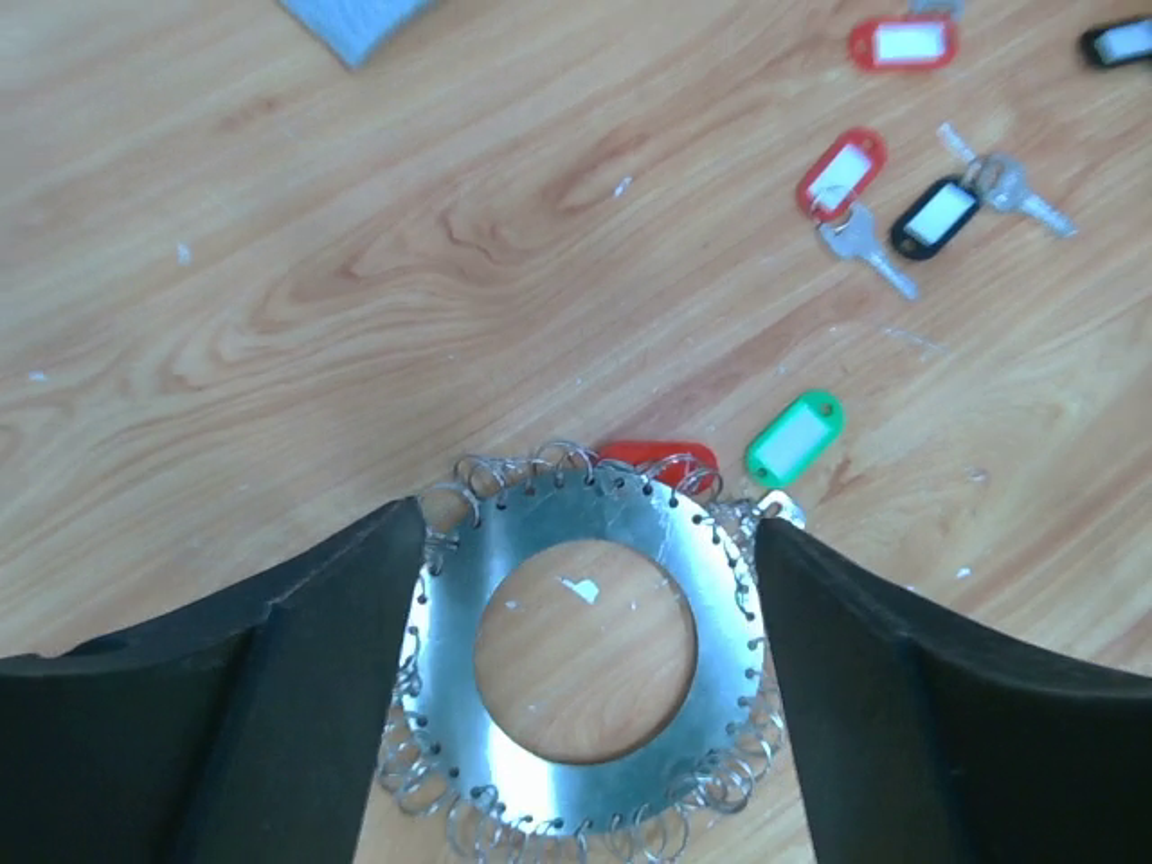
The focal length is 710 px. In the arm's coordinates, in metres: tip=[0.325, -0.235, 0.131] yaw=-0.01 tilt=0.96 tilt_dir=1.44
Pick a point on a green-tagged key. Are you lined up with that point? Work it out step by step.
Green-tagged key: pixel (810, 423)
Where the gripper would land, going straight down: (536, 509)
Gap right in the picture ≈ 0.113 m
Gap up in the picture ≈ 0.037 m
Picture right, in the arm's axes = (cos(yaw), sin(yaw)) = (cos(-0.01), sin(-0.01)) = (1.000, -0.010)
Picture up, in the arm's axes = (-sin(yaw), cos(yaw)) = (0.010, 1.000)
Move = gap right × picture right + gap up × picture up = 0.113 × (1.000, -0.010) + 0.037 × (0.010, 1.000) = (0.113, 0.036) m
Target = tip + move = (0.325, -0.235) + (0.113, 0.036) = (0.438, -0.199) m
Distance to move = √(0.113² + 0.036²) = 0.119 m
Lined up (within 0.02 m)? 0.119 ≥ 0.02, so no
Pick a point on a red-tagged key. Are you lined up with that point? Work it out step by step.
Red-tagged key: pixel (854, 161)
Where the gripper would land, going straight down: (536, 509)
Gap right in the picture ≈ 0.133 m
Gap up in the picture ≈ 0.149 m
Picture right, in the arm's axes = (cos(yaw), sin(yaw)) = (cos(-0.01), sin(-0.01)) = (1.000, -0.010)
Picture up, in the arm's axes = (-sin(yaw), cos(yaw)) = (0.010, 1.000)
Move = gap right × picture right + gap up × picture up = 0.133 × (1.000, -0.010) + 0.149 × (0.010, 1.000) = (0.134, 0.148) m
Target = tip + move = (0.325, -0.235) + (0.134, 0.148) = (0.459, -0.087) m
Distance to move = √(0.134² + 0.148²) = 0.200 m
Lined up (within 0.02 m)? 0.200 ≥ 0.02, so no
